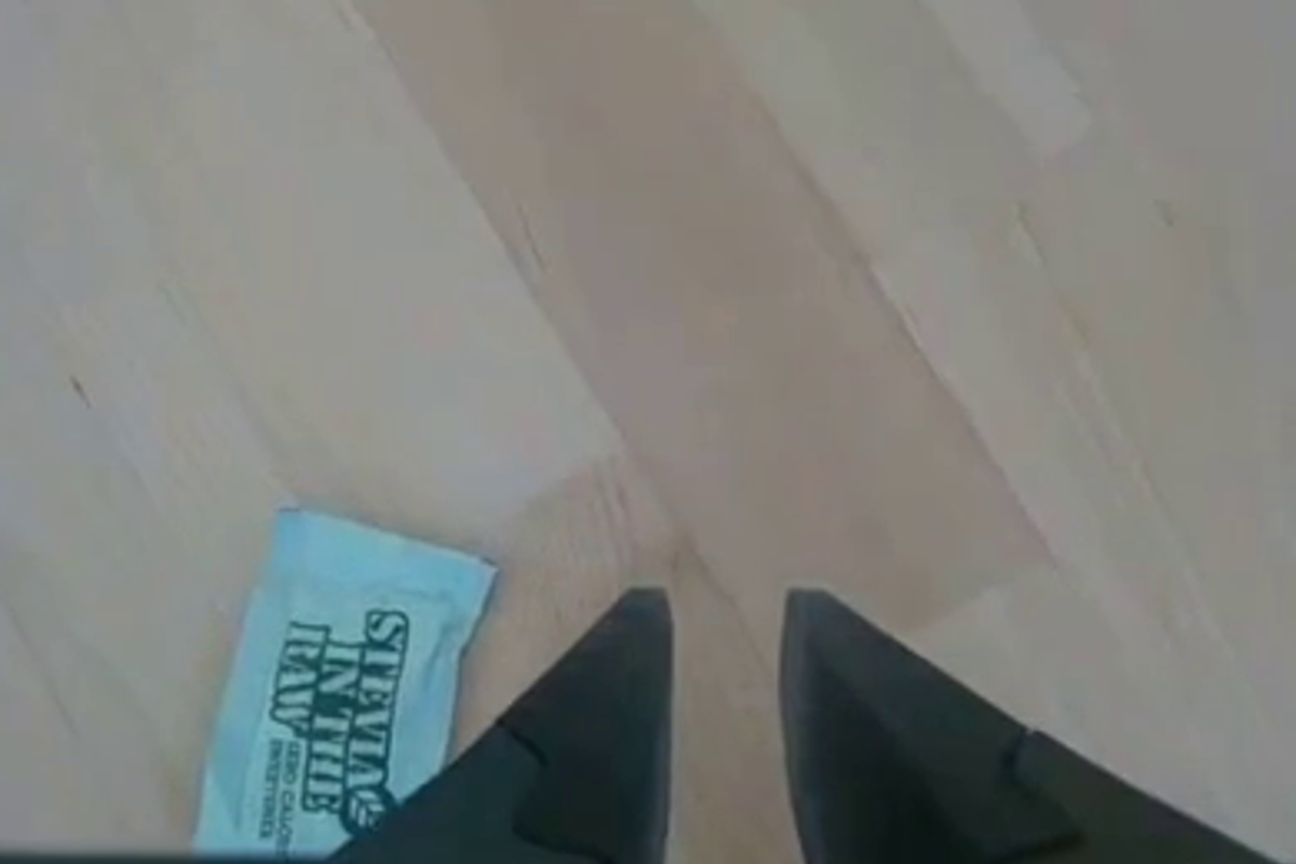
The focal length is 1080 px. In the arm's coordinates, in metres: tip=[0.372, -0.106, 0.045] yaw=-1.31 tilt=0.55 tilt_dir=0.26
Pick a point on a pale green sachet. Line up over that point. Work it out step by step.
Pale green sachet: at (333, 726)
Where the gripper would land: (684, 664)
Gap right in the picture ≈ -0.052 m
Gap up in the picture ≈ -0.009 m
Picture right, in the arm's axes = (cos(yaw), sin(yaw)) = (cos(-1.31), sin(-1.31)) = (0.258, -0.966)
Picture up, in the arm's axes = (-sin(yaw), cos(yaw)) = (0.966, 0.258)
Move = gap right × picture right + gap up × picture up = -0.052 × (0.258, -0.966) + (-0.009) × (0.966, 0.258) = (-0.022, 0.048) m
New position = tip + move = (0.372, -0.106) + (-0.022, 0.048) = (0.350, -0.058) m
Length of the move = √((-0.022)² + 0.048²) = 0.053 m
Already lined up (within 0.02 m)? 0.053 ≥ 0.02, so no
